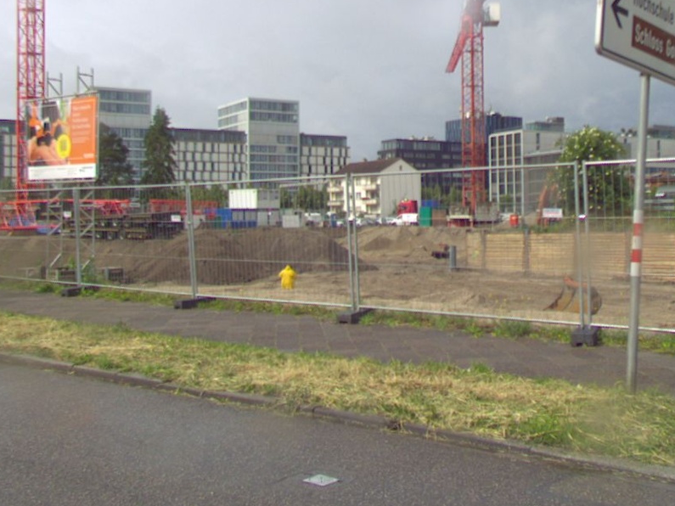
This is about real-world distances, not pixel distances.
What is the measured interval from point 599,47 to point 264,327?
670 cm

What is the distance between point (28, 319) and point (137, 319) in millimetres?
1579

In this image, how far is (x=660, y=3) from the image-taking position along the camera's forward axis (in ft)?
20.3

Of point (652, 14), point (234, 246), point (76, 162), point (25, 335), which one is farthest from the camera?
point (234, 246)

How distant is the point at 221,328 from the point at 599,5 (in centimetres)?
718

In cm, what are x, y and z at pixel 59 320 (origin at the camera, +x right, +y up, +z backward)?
(-403, -94, -1261)

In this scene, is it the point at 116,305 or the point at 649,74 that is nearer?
the point at 649,74

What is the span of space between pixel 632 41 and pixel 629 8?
23cm

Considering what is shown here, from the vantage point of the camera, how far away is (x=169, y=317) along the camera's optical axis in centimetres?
1276

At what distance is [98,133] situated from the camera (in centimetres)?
2045

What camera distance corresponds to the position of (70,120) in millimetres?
20912

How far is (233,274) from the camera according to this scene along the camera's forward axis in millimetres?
48067

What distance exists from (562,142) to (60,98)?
32991mm

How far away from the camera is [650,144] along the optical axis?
6.32m

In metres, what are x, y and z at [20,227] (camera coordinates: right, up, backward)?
(-27.29, 2.20, -74.44)

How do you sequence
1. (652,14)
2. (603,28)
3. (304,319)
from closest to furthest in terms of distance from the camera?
(603,28)
(652,14)
(304,319)

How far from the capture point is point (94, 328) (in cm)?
1131

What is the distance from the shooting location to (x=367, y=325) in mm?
11314

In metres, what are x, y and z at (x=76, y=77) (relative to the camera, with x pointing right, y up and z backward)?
(-6.43, 4.23, -20.94)

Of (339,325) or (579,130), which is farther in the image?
(579,130)

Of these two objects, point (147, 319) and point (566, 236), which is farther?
point (566, 236)

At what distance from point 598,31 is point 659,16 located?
2.78 ft

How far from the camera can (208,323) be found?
11847 mm
